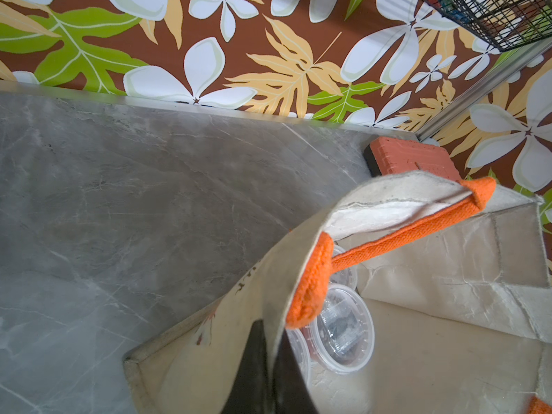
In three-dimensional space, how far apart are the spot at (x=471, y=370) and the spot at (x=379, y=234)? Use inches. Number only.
6.3
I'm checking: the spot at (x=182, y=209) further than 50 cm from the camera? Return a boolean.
false
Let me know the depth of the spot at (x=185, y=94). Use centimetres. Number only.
41.8
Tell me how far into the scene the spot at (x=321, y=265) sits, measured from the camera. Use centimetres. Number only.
9.2
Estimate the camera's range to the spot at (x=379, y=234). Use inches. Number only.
8.7
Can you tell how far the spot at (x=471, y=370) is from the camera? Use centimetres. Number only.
23.9
